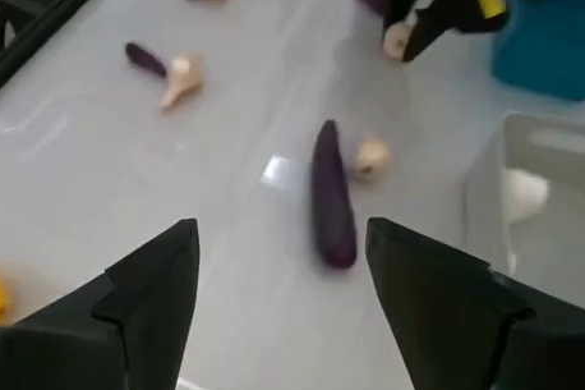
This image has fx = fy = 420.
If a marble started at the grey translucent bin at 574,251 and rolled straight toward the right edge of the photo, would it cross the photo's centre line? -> No.
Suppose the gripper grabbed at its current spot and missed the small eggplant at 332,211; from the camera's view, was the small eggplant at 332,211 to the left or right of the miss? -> Right.
